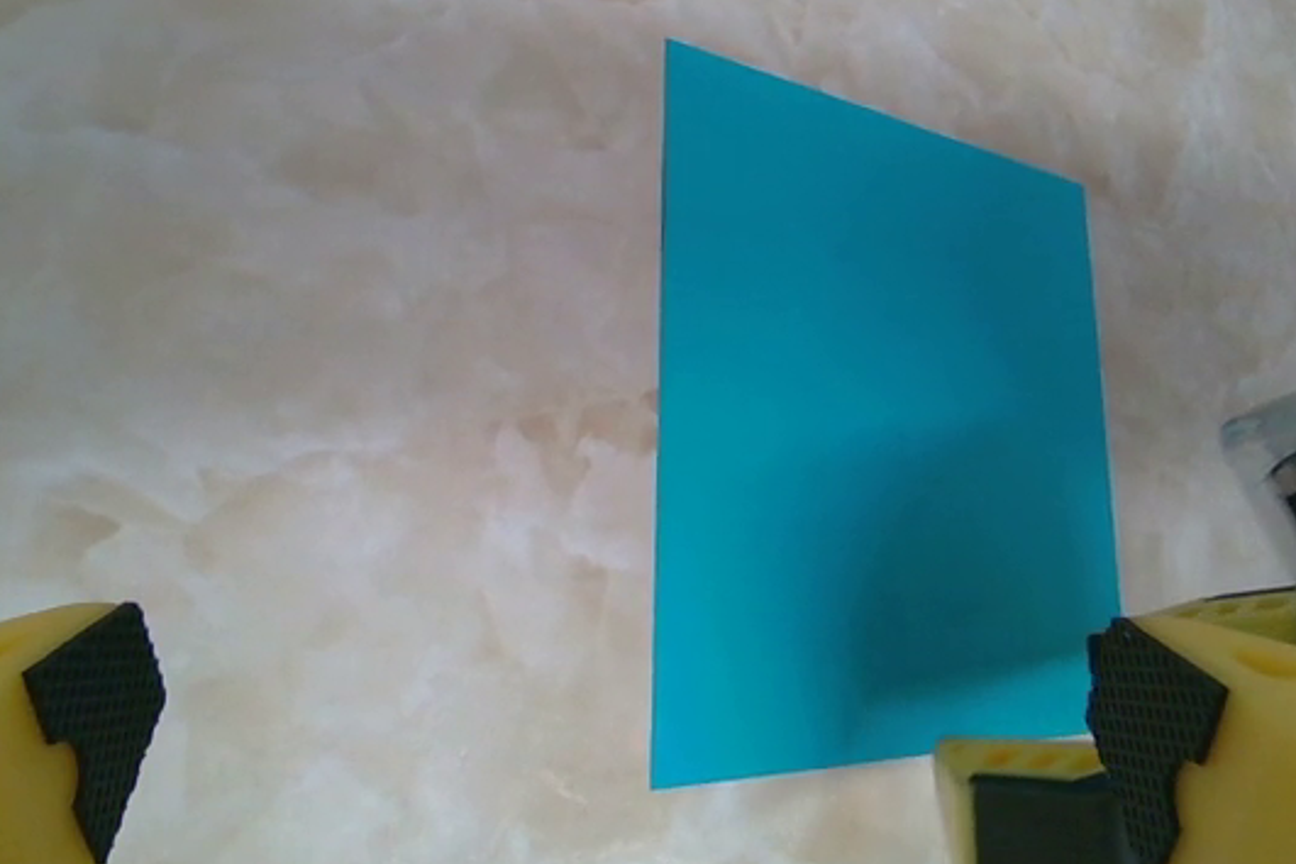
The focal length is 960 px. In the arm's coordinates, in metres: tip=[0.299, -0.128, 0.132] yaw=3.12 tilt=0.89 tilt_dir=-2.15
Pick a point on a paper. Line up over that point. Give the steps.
Paper: at (884, 543)
Where the gripper would land: (292, 608)
Offset right in the picture ≈ 0.168 m
Offset up in the picture ≈ 0.017 m
Picture right, in the arm's axes = (cos(yaw), sin(yaw)) = (cos(3.12), sin(3.12)) = (-1.000, 0.022)
Picture up, in the arm's axes = (-sin(yaw), cos(yaw)) = (-0.022, -1.000)
Move = offset right · picture right + offset up · picture up = 0.168 · (-1.000, 0.022) + 0.017 · (-0.022, -1.000) = (-0.168, -0.013) m
New position = tip + move = (0.299, -0.128) + (-0.168, -0.013) = (0.131, -0.141) m
Distance to move = √((-0.168)² + (-0.013)²) = 0.169 m
Lined up to begin with (within 0.02 m)? 0.169 ≥ 0.02, so no
